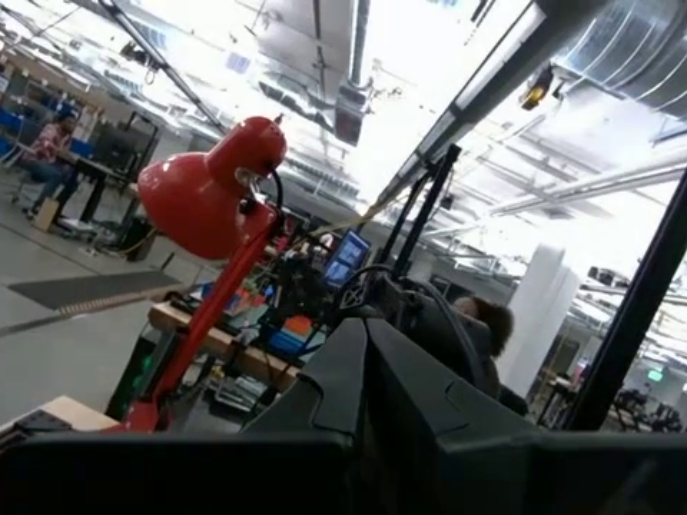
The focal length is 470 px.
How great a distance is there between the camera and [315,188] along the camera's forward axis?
563.3cm

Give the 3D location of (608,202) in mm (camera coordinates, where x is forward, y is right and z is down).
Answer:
(4532, 2561, -533)

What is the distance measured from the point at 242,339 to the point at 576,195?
3.801 meters

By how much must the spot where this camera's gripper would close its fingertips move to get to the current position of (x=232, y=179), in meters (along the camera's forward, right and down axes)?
(0.329, -0.112, -0.094)

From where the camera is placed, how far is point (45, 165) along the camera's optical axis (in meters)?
5.160

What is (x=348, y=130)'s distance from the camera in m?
5.363

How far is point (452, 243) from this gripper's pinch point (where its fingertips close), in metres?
5.645

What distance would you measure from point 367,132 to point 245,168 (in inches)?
210.29

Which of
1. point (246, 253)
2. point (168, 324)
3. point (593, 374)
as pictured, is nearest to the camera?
point (246, 253)

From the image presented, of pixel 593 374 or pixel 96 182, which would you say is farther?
pixel 96 182

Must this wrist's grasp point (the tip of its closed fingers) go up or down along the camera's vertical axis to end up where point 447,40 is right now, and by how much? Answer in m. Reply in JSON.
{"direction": "up", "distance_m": 1.648}

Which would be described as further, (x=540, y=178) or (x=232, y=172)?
(x=540, y=178)

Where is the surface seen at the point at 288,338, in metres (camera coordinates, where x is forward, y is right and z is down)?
(1.979, -0.238, 0.346)

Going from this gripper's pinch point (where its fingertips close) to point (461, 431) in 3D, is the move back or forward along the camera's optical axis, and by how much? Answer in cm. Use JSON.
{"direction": "back", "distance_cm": 5.1}

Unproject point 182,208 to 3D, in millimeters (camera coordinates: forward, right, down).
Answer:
(433, -152, -47)

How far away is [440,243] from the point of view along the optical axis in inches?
221.78

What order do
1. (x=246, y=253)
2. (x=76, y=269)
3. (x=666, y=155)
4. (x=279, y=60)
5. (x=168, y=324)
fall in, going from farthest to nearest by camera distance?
(x=279, y=60) → (x=76, y=269) → (x=666, y=155) → (x=168, y=324) → (x=246, y=253)

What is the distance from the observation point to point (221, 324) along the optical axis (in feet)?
6.096

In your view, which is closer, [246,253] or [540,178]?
[246,253]

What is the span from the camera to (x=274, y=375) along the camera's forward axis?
1.696 meters

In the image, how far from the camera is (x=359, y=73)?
4272 millimetres

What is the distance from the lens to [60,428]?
714 mm

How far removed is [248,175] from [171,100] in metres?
5.761

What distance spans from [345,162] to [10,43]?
397.5 centimetres

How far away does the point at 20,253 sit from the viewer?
14.040 feet

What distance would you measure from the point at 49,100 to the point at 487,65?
16.388 feet

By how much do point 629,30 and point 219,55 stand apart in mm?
4493
